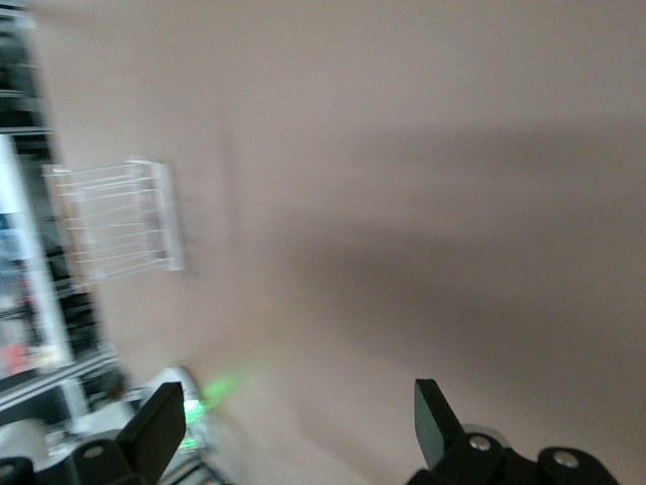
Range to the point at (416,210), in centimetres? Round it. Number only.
41

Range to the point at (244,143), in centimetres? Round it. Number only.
58

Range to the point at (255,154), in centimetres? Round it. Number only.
57

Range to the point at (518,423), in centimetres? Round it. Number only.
39

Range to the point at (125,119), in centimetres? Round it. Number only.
85

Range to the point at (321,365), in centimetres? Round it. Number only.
59

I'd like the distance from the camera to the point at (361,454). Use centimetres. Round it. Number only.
58

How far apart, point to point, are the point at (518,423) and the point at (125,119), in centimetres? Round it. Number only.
90

